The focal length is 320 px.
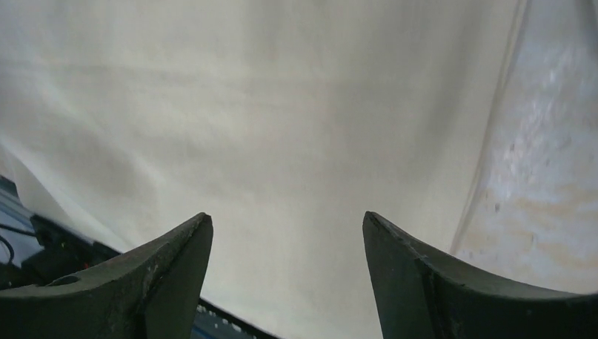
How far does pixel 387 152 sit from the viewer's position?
0.707 feet

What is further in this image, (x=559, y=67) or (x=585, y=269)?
(x=585, y=269)

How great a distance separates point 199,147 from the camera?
293 mm

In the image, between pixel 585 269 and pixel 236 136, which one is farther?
pixel 236 136

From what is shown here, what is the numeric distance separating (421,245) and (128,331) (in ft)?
0.283

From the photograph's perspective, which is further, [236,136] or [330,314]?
[330,314]

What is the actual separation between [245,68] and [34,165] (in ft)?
1.401

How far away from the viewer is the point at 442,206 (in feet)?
0.710

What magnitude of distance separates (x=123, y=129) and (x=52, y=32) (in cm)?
10.9

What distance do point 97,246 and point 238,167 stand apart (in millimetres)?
363

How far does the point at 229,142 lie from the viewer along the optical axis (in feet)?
0.897

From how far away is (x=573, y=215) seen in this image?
0.603 ft

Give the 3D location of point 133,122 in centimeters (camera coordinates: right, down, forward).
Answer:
(-16.5, -4.7, 31.7)

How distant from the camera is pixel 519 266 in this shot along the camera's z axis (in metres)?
0.212

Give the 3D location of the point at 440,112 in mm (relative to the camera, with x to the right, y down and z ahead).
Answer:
(84, -34, 190)

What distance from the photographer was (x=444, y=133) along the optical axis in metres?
0.194

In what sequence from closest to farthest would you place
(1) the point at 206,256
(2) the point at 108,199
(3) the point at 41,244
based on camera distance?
(1) the point at 206,256 → (2) the point at 108,199 → (3) the point at 41,244

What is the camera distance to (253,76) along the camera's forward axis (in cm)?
23.3

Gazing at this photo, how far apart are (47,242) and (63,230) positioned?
0.149 ft

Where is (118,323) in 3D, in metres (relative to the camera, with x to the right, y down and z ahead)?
(-0.039, 0.033, 0.068)

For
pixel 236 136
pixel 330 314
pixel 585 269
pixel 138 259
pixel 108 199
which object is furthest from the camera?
pixel 108 199

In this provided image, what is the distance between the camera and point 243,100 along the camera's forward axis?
0.812 ft

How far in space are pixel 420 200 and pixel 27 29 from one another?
0.408 m
